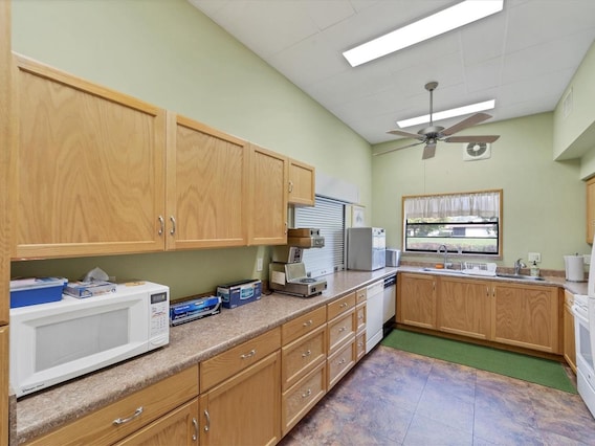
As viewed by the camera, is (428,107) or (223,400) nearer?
(223,400)

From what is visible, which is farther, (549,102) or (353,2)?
(549,102)

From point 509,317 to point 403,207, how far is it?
86.2 inches

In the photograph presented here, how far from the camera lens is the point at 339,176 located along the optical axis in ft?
14.1

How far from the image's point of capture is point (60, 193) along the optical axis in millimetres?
1190

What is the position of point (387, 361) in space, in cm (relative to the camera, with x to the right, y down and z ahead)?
(105, 164, 332)

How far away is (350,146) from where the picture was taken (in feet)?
15.1

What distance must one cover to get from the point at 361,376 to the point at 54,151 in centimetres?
316

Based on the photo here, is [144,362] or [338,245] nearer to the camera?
[144,362]

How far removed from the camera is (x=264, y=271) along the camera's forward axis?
2.86 meters

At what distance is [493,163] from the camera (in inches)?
169

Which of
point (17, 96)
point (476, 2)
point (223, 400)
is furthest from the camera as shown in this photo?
point (476, 2)

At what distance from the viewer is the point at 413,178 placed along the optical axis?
4.92 meters

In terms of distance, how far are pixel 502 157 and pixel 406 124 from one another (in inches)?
58.5

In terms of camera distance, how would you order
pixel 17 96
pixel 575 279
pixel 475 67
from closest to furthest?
pixel 17 96
pixel 475 67
pixel 575 279

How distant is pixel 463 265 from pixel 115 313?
4.66m

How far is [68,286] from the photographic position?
1.25 m

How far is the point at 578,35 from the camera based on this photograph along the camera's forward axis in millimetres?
2431

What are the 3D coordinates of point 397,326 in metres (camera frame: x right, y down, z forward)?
(1.56, 1.62, 4.42)

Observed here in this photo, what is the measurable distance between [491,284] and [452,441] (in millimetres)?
2305

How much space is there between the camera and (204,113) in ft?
7.37

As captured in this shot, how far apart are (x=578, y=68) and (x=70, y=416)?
4.64m

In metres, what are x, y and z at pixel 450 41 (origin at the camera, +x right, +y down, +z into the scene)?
(1.37, -1.62, 2.53)
